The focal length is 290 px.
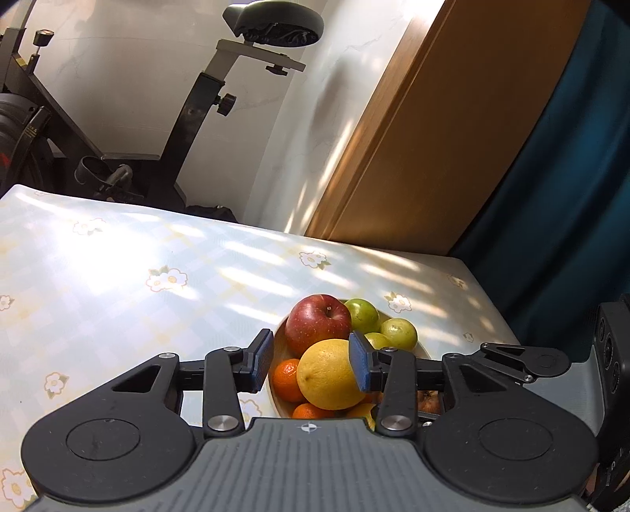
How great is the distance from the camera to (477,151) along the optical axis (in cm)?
43.3

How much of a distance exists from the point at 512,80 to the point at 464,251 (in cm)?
40.6

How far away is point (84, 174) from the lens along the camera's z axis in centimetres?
39.8

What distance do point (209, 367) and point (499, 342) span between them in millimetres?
541

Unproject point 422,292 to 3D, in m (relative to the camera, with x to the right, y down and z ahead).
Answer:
(0.189, 0.046, 0.465)

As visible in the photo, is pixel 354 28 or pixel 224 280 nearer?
pixel 224 280

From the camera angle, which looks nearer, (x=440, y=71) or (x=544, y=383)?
(x=544, y=383)

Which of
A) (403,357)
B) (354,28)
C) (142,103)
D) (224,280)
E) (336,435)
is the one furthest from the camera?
(142,103)

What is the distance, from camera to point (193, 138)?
60.8 cm

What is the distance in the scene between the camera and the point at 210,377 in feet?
0.263

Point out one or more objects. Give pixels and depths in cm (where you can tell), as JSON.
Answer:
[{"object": "blue curtain", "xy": [571, 177]}, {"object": "wooden door", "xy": [433, 138], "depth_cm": 40.1}, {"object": "large yellow citrus", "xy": [329, 374], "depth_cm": 20.5}]

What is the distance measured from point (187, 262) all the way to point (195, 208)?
0.773m

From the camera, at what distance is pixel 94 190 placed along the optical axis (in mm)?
416

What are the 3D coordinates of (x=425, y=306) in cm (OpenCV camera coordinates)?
(18.5, 6.5, 43.9)

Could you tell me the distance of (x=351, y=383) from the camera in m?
0.204

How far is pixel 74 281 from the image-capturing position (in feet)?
0.775

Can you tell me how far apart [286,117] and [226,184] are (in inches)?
14.06

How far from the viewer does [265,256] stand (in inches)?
15.23
